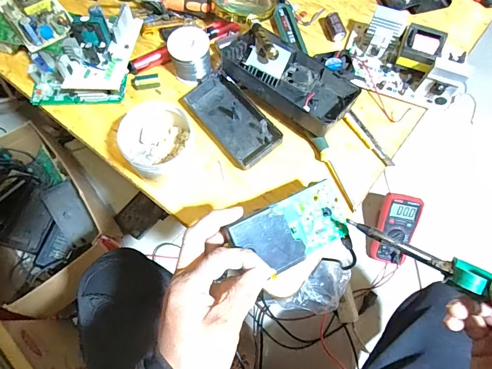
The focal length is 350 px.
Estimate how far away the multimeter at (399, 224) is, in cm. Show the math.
Edges: (406, 195), (384, 261)
True span ~ 18.2 cm
Apparent span = sqrt((406 - 384)**2 + (261 - 195)**2) = 70 px
Depth = focal length * true span / apparent span = 350 * 18.2 / 70 = 91.0 cm
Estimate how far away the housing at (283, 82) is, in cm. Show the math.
Edges: (229, 43), (342, 117)
True span ~ 17.4 cm
Apparent span = sqrt((342 - 229)**2 + (117 - 43)**2) = 135 px
Depth = focal length * true span / apparent span = 350 * 17.4 / 135 = 45.1 cm
